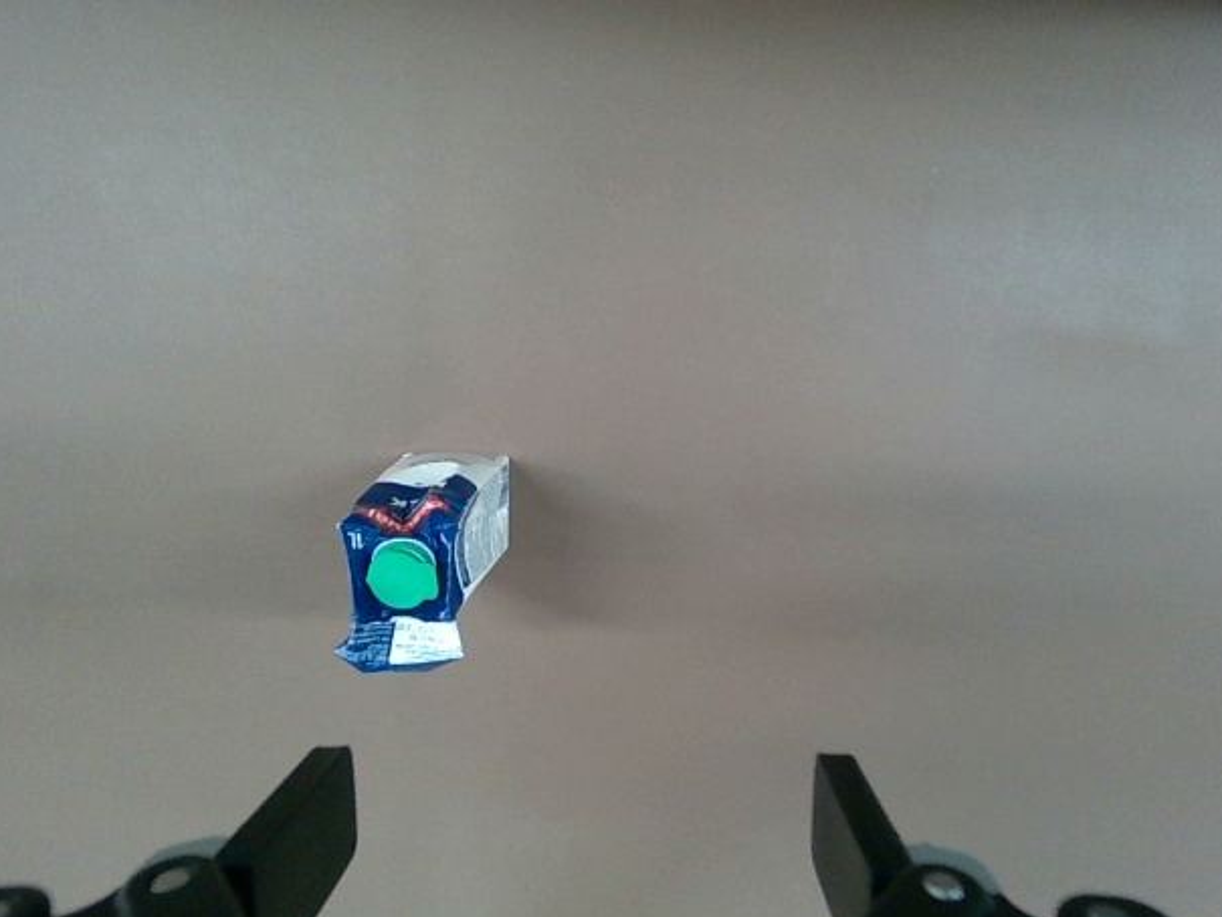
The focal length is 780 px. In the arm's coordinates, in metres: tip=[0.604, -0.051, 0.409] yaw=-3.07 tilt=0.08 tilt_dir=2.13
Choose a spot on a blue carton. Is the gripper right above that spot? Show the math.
Blue carton: pixel (425, 534)
Spot straight below the gripper: (602, 467)
Error right in the image ≈ -0.087 m
Error up in the image ≈ -0.004 m
Image right, in the arm's axes = (cos(yaw), sin(yaw)) = (cos(-3.07), sin(-3.07)) = (-0.997, -0.072)
Image up, in the arm's axes = (-sin(yaw), cos(yaw)) = (0.072, -0.997)
Move = error right × image right + error up × image up = -0.087 × (-0.997, -0.072) + (-0.004) × (0.072, -0.997) = (0.086, 0.010) m
Target = tip + move = (0.604, -0.051) + (0.086, 0.010) = (0.690, -0.041) m
Length of the move = √(0.086² + 0.010²) = 0.087 m
Lined up (within 0.02 m)? 0.087 ≥ 0.02, so no
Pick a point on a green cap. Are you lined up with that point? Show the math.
Green cap: pixel (402, 566)
Spot straight below the gripper: (602, 467)
Error right in the image ≈ -0.095 m
Error up in the image ≈ -0.015 m
Image right, in the arm's axes = (cos(yaw), sin(yaw)) = (cos(-3.07), sin(-3.07)) = (-0.997, -0.072)
Image up, in the arm's axes = (-sin(yaw), cos(yaw)) = (0.072, -0.997)
Move = error right × image right + error up × image up = -0.095 × (-0.997, -0.072) + (-0.015) × (0.072, -0.997) = (0.094, 0.022) m
Target = tip + move = (0.604, -0.051) + (0.094, 0.022) = (0.698, -0.029) m
Length of the move = √(0.094² + 0.022²) = 0.097 m
Lined up (within 0.02 m)? 0.097 ≥ 0.02, so no
